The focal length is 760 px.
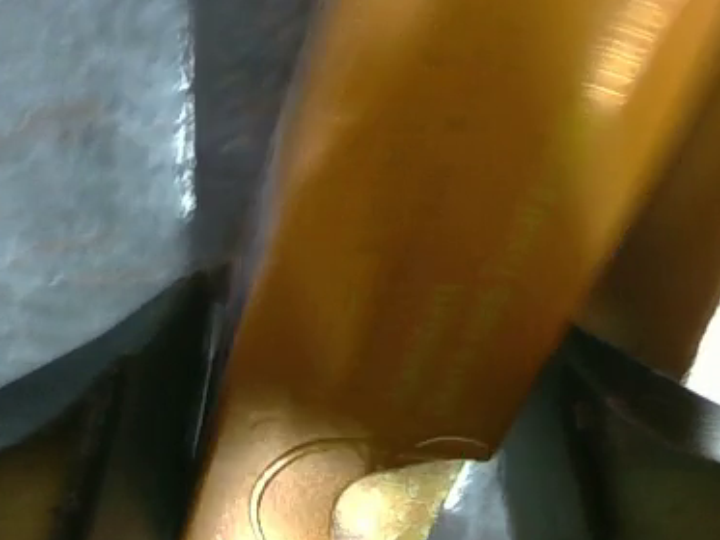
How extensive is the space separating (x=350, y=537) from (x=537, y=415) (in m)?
0.035

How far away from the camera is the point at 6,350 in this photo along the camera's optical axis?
16.6 cm

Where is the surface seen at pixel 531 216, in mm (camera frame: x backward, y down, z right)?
(-93, -7, 21)

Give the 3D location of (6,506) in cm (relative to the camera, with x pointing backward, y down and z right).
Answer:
(-6.4, 2.0, -2.9)

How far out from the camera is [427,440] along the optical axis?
4.35 inches

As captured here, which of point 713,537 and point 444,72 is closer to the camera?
point 713,537

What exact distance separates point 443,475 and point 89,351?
0.054 m

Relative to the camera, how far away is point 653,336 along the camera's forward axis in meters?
0.115

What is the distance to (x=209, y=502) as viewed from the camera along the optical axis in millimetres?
116

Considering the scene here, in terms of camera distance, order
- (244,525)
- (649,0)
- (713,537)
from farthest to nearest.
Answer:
(244,525) > (649,0) > (713,537)

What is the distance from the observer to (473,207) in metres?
0.092

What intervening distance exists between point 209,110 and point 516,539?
0.293 ft

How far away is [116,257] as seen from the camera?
0.498 ft

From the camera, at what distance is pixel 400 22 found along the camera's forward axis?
0.082m

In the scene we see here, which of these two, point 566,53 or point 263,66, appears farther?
point 263,66

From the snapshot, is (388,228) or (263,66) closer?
(388,228)

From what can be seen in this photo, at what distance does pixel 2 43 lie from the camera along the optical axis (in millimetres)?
128

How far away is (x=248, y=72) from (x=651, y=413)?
0.086 meters

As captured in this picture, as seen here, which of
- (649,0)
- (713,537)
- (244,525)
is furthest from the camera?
(244,525)

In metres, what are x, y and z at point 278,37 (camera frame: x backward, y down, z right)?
(-0.127, -0.040, -0.014)

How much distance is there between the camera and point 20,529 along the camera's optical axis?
0.067 meters

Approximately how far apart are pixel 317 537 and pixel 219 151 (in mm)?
68

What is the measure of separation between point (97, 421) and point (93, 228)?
0.071 m
